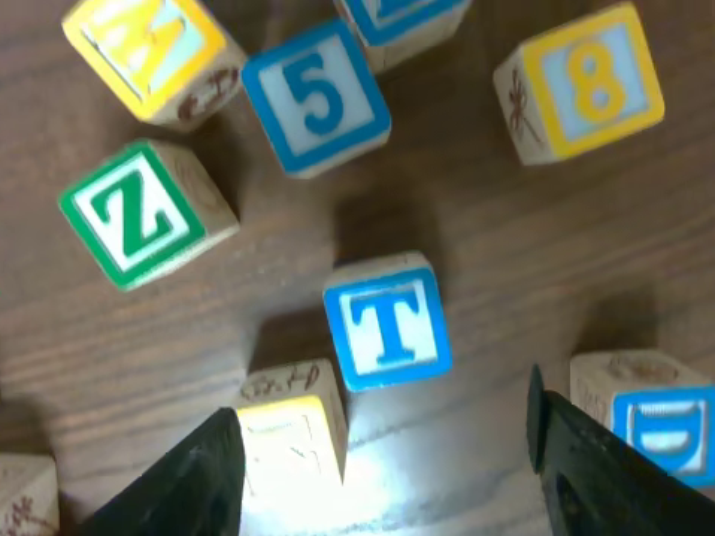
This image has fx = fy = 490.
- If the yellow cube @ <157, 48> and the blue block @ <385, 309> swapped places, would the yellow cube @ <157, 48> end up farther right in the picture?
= yes
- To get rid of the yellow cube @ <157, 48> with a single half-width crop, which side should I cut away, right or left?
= left
